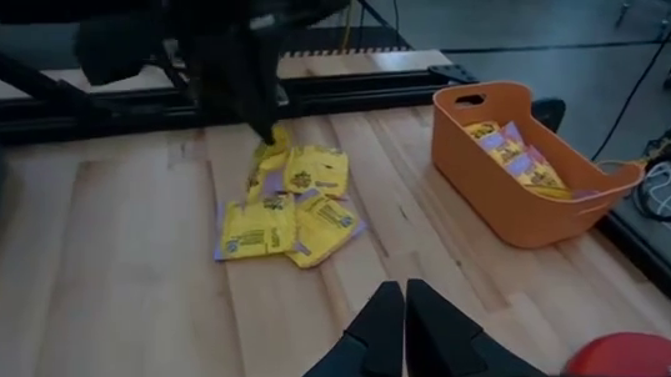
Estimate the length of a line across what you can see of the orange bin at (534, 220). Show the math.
Actual size ≈ 19.8 cm
Opposite edges: (435, 107), (596, 220)
Size in the image = √((596 - 435)² + (220 - 107)²) = 197 px
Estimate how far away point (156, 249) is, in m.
0.367
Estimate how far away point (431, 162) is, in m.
0.499
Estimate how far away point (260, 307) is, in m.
0.334
